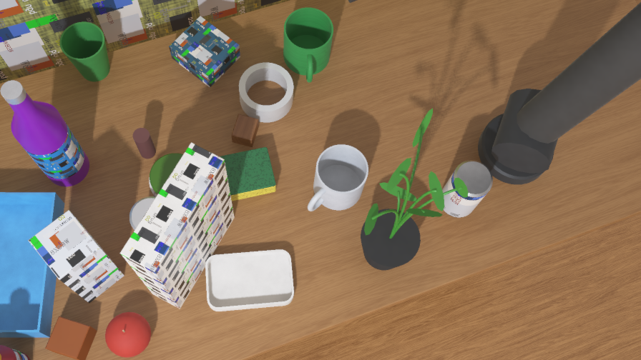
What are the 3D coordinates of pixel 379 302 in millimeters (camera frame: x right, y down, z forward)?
(101, 211, 1267)

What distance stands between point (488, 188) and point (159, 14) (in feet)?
2.381

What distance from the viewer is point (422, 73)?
142.5cm

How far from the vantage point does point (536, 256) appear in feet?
6.940

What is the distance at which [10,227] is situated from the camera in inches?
50.05

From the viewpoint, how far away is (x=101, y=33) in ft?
4.259

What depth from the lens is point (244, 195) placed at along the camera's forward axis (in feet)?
4.262

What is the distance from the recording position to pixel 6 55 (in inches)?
55.09

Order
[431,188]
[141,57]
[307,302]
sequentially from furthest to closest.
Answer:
1. [141,57]
2. [307,302]
3. [431,188]

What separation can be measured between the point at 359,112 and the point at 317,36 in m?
0.175

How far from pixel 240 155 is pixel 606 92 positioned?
61.0cm

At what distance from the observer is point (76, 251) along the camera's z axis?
1.076 metres

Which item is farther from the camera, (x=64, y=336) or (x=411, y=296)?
(x=411, y=296)

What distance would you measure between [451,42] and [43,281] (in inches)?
34.10

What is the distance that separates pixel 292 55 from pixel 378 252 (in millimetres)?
405

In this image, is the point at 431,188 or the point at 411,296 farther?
the point at 411,296

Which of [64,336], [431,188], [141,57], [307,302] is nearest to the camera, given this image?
[431,188]

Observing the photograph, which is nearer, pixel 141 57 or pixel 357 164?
pixel 357 164

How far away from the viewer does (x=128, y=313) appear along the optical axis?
118.4 centimetres

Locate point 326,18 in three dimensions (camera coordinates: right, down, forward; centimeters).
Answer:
(1.1, -29.5, 135.1)

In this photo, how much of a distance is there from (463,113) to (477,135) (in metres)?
0.051

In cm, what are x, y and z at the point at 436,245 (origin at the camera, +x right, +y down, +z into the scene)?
(20.6, 11.6, 130.8)

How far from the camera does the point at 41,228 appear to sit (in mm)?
1274
